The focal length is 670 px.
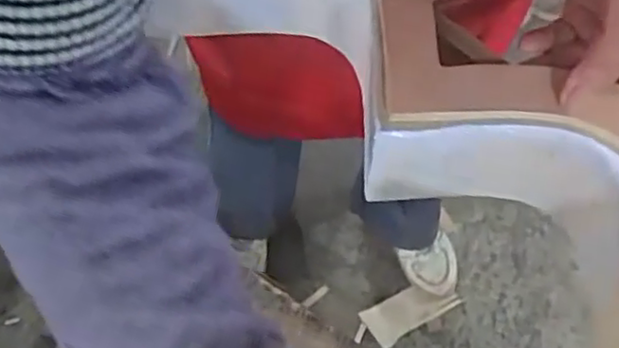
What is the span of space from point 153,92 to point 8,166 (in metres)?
0.07

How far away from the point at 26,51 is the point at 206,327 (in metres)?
0.13

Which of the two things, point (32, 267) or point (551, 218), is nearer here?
point (32, 267)

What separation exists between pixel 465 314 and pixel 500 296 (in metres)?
0.08

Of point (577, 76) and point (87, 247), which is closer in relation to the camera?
point (87, 247)

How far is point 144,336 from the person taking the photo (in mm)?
260

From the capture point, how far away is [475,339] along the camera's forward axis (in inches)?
47.54

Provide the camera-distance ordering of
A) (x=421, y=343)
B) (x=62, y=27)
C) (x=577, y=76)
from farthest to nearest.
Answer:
1. (x=421, y=343)
2. (x=577, y=76)
3. (x=62, y=27)

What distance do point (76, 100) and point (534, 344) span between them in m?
1.14

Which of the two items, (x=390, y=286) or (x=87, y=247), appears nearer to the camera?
(x=87, y=247)

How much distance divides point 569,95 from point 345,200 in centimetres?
91.5

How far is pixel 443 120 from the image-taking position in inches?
15.50

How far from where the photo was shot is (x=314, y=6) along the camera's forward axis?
50.9cm

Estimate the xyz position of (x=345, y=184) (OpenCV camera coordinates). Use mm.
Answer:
(70, 21, 1302)

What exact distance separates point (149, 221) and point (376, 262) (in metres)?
1.04

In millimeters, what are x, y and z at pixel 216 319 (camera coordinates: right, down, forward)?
(-39, 60, 276)

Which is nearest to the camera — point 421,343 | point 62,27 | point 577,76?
point 62,27

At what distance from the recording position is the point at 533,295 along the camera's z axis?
1253mm

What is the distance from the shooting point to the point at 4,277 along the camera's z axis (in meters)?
1.27

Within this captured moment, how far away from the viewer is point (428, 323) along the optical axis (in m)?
1.22

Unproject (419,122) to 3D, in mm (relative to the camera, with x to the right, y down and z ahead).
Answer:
(65, -30, 395)

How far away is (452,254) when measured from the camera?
4.122 feet

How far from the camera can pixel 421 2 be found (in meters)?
0.42
